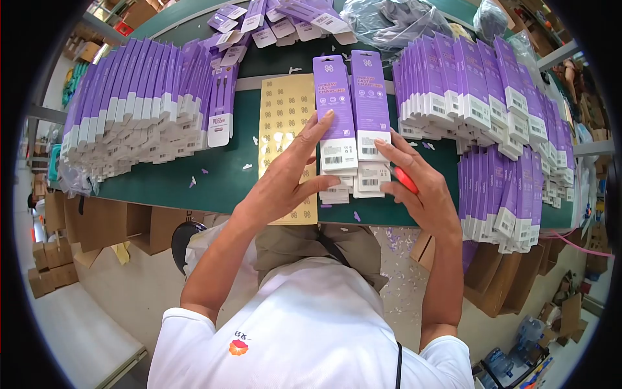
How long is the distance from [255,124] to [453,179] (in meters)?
0.468

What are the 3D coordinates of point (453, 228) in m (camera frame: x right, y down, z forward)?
(0.206, 0.037, 0.250)

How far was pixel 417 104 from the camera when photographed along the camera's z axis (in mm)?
301

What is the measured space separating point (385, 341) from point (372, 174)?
25.9 cm

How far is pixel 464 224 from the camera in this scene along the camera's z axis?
0.351 meters

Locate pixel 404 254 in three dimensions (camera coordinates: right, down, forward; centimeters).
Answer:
(53.8, 31.5, 113.8)

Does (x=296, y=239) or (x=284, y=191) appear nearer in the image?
(x=284, y=191)

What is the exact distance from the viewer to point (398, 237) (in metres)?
1.146

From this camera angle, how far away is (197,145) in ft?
1.223

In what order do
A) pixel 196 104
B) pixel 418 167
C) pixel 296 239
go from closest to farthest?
pixel 418 167 < pixel 196 104 < pixel 296 239

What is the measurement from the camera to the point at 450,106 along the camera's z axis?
244mm

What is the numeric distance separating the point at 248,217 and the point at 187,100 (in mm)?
283

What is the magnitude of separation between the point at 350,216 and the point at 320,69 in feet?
0.924

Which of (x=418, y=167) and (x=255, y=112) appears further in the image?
(x=255, y=112)

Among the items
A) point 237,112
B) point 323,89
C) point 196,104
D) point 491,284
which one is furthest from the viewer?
point 491,284

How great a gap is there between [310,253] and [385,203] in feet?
0.819

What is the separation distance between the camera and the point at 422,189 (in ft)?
0.815

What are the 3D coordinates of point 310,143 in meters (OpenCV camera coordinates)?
(-0.010, -0.081, 0.260)

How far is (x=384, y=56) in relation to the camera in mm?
374

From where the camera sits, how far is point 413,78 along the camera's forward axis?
307 millimetres

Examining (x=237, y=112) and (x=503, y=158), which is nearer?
(x=503, y=158)

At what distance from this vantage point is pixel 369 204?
403 mm

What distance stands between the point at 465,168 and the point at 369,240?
1.036 feet
